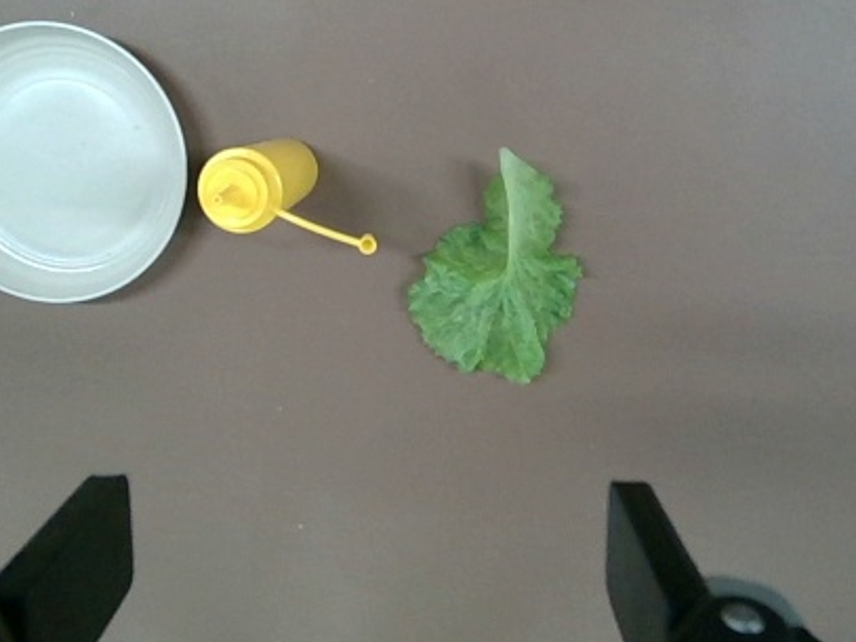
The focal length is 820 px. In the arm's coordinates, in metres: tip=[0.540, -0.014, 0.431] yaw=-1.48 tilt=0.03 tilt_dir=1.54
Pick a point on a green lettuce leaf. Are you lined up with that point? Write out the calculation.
Green lettuce leaf: at (488, 304)
Spot straight below the gripper: (427, 218)
Gap right in the image ≈ 0.043 m
Gap up in the image ≈ -0.059 m
Image right, in the arm's axes = (cos(yaw), sin(yaw)) = (cos(-1.48), sin(-1.48)) = (0.091, -0.996)
Image up, in the arm's axes = (-sin(yaw), cos(yaw)) = (0.996, 0.091)
Move = gap right × image right + gap up × image up = 0.043 × (0.091, -0.996) + (-0.059) × (0.996, 0.091) = (-0.055, -0.048) m
Goal = tip + move = (0.540, -0.014) + (-0.055, -0.048) = (0.485, -0.062) m
Distance to move = √((-0.055)² + (-0.048)²) = 0.073 m
Lined up (within 0.02 m)? 0.073 ≥ 0.02, so no
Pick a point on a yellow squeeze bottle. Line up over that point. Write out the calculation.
Yellow squeeze bottle: at (249, 188)
Spot straight below the gripper: (427, 218)
Gap right in the image ≈ -0.093 m
Gap up in the image ≈ 0.038 m
Image right, in the arm's axes = (cos(yaw), sin(yaw)) = (cos(-1.48), sin(-1.48)) = (0.091, -0.996)
Image up, in the arm's axes = (-sin(yaw), cos(yaw)) = (0.996, 0.091)
Move = gap right × image right + gap up × image up = -0.093 × (0.091, -0.996) + 0.038 × (0.996, 0.091) = (0.029, 0.096) m
Goal = tip + move = (0.540, -0.014) + (0.029, 0.096) = (0.569, 0.082) m
Distance to move = √(0.029² + 0.096²) = 0.100 m
Already lined up (within 0.02 m)? 0.100 ≥ 0.02, so no
